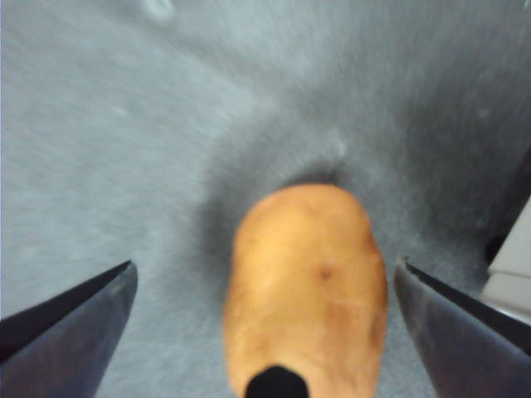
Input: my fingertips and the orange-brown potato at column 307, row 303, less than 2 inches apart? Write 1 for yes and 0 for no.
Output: 1
